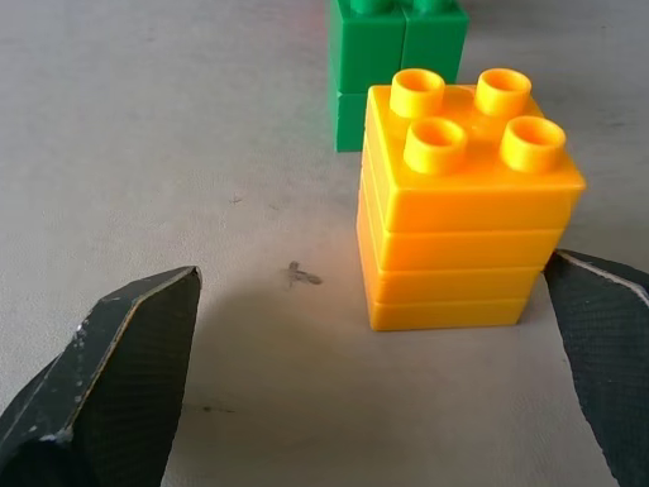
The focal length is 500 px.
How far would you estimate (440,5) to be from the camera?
0.404 ft

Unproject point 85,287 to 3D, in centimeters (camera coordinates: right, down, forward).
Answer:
(-5.2, 1.0, 10.9)

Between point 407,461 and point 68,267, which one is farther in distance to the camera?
point 68,267

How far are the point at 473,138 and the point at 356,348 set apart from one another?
4.6 cm

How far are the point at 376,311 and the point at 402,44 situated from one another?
0.070 metres

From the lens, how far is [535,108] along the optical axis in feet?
0.295

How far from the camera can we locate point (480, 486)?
3.19 inches

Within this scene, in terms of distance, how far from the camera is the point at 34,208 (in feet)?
0.413

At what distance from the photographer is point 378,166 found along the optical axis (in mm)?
87

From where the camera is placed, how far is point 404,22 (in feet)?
0.403

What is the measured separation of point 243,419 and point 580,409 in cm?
6.1

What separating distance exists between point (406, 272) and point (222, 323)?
0.040 meters

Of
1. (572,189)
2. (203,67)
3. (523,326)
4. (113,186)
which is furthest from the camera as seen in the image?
(203,67)

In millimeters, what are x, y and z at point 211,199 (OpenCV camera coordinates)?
(-29, -11, 129)

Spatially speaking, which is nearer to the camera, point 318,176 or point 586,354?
point 586,354

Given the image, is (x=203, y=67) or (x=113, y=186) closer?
(x=113, y=186)

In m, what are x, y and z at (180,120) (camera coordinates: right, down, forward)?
(-0.044, -0.038, 0.153)

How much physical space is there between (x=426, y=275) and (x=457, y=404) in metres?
0.025

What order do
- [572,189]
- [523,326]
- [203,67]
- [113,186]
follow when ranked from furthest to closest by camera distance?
1. [203,67]
2. [113,186]
3. [523,326]
4. [572,189]

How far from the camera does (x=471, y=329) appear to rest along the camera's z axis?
102 mm

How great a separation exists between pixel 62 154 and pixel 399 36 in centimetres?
9.8

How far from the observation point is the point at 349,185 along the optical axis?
13.3cm

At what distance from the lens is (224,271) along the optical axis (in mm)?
113
